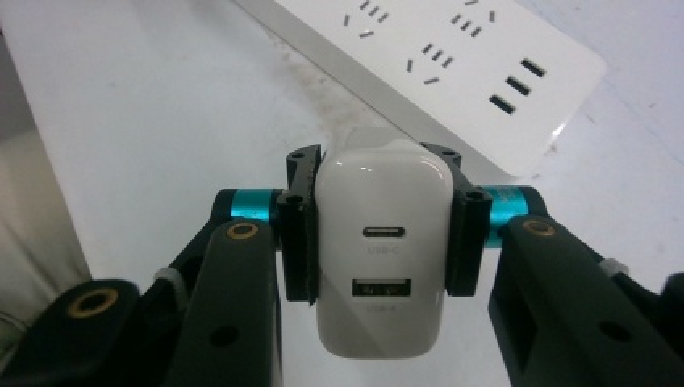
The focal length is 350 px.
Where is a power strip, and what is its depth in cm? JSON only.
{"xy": [463, 68], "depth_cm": 17.5}
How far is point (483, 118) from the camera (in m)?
0.167
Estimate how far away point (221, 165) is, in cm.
19.0
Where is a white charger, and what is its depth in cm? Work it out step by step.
Pixel: (383, 181)
Edges: (320, 243), (447, 243)
Size in pixels = 447 − 320 = 127 px
True size ≈ 3.2 cm
Distance from the camera = focal length × true size / size in pixels = 350 × 3.2 / 127 = 8.8 cm
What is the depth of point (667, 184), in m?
0.189
